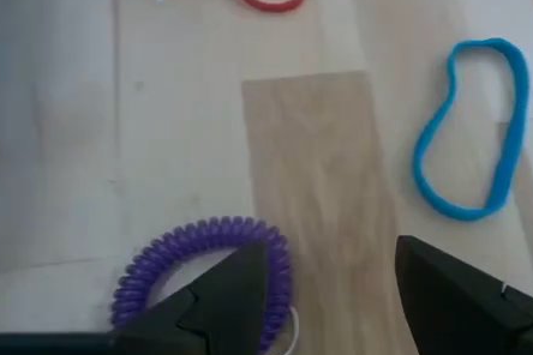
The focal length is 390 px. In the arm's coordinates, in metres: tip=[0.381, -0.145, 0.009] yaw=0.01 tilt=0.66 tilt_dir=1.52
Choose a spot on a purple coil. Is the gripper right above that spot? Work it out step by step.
Purple coil: pixel (225, 232)
Where the gripper would land: (330, 260)
Error right in the image ≈ -0.034 m
Error up in the image ≈ 0.008 m
Image right, in the arm's axes = (cos(yaw), sin(yaw)) = (cos(0.01), sin(0.01)) = (1.000, 0.010)
Image up, in the arm's axes = (-sin(yaw), cos(yaw)) = (-0.010, 1.000)
Move = error right × image right + error up × image up = -0.034 × (1.000, 0.010) + 0.008 × (-0.010, 1.000) = (-0.034, 0.008) m
Goal = tip + move = (0.381, -0.145) + (-0.034, 0.008) = (0.347, -0.137) m
Distance to move = √((-0.034)² + 0.008²) = 0.035 m
Lined up (within 0.02 m)? 0.035 ≥ 0.02, so no
